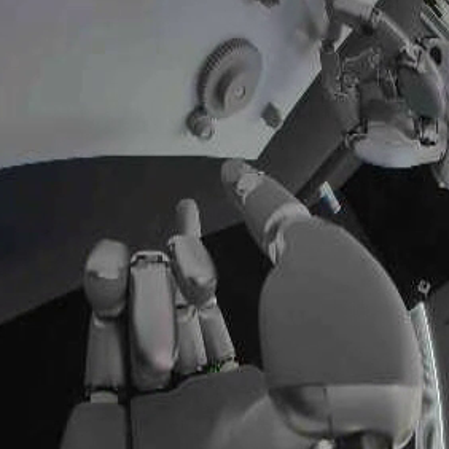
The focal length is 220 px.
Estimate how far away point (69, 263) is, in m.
0.16
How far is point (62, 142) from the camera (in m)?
0.10
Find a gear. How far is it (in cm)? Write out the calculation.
Position in the image: (228, 81)
Edges: (216, 116), (242, 39)
Span in the image = √((242 − 216)² + (116 − 39)²) = 81 px
Actual span ≈ 5.4 cm
Distance = focal length × actual span / span in the image = 220 × 5.4 / 81 = 14.7 cm
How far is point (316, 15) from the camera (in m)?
0.17
